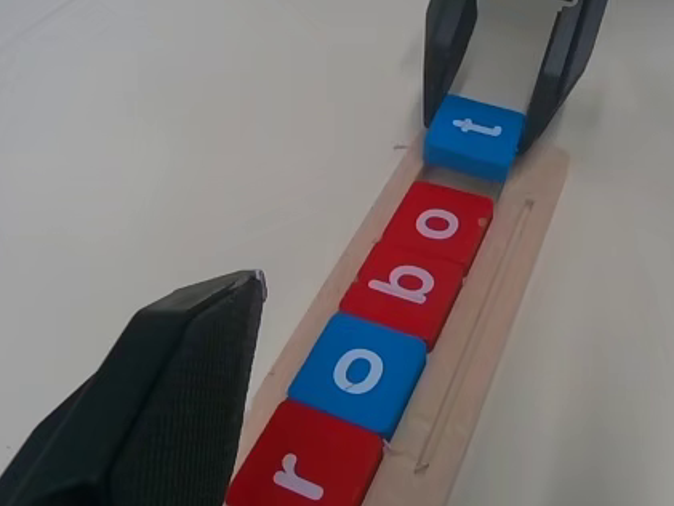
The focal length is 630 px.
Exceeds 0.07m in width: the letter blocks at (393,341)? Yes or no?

No.

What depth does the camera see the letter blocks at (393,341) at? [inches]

Around 7.1in.

